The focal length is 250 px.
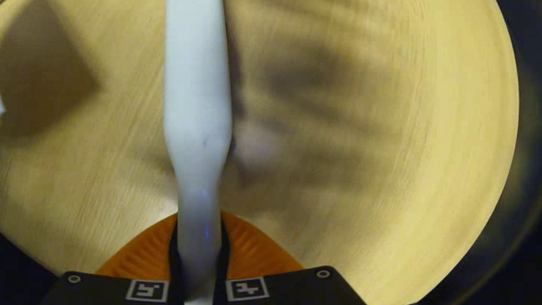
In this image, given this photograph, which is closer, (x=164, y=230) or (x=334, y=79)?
(x=164, y=230)

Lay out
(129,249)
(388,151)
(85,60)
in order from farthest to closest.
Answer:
(388,151) > (85,60) > (129,249)

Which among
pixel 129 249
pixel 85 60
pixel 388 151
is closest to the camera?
pixel 129 249

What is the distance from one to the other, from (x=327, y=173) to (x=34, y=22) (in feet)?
0.932

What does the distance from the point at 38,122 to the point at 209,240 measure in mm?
162

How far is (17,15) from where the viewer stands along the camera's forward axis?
0.325ft

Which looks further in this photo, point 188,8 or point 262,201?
point 262,201

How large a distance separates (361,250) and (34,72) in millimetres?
326

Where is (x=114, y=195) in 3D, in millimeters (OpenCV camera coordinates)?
(-106, 40, 147)

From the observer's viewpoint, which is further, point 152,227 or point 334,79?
point 334,79

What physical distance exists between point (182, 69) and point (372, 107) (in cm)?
14.5

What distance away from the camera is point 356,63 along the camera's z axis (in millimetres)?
174

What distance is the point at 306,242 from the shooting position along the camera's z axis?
18.0 cm

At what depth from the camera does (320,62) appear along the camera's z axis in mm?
166

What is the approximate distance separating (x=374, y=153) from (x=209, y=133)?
13.6 centimetres

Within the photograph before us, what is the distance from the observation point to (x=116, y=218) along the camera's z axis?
0.489 feet

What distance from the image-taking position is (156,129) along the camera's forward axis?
149 millimetres

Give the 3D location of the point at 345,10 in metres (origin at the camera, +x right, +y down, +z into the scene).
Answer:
(0.072, -0.123, 0.167)

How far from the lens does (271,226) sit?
0.560 feet

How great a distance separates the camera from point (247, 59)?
154 millimetres

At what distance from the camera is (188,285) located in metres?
0.101

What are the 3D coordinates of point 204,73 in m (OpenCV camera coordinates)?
(-0.030, -0.042, 0.106)

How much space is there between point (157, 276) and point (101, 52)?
16.8 cm
